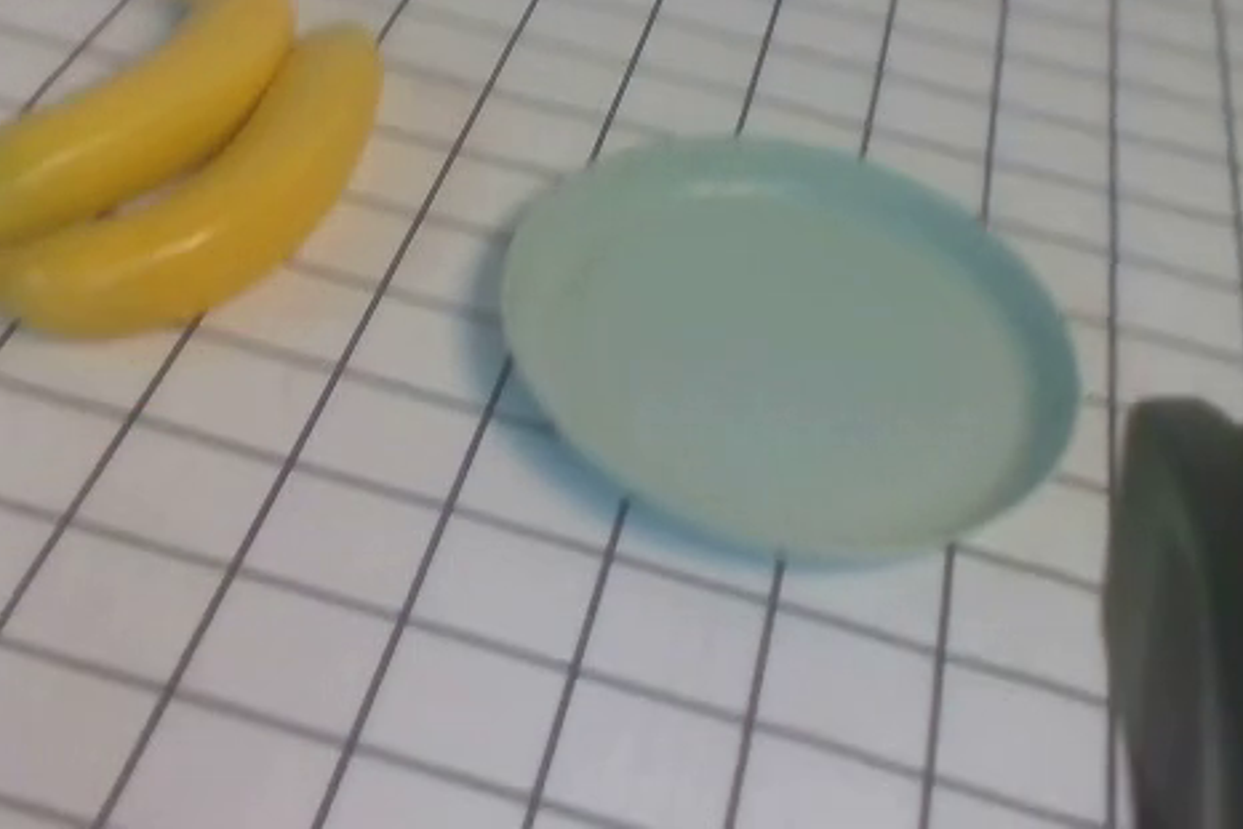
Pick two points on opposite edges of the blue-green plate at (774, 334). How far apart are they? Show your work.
Real size ≈ 19.0 cm
Opposite edges: (502, 278), (1074, 420)
Size in the image = sqrt((1074 - 502)^2 + (420 - 278)^2) = 589 px
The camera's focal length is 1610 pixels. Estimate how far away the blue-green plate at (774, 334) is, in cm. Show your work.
Depth = focal length * real size / size in the image = 1610 * 19.0 / 589 = 51.9 cm
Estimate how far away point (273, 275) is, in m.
0.540
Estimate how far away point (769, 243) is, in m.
0.578
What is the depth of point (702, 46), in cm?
67.4
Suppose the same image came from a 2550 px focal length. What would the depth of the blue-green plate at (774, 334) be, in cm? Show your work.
Depth = focal length * real size / size in the image = 2550 * 19.0 / 589 = 82.3 cm
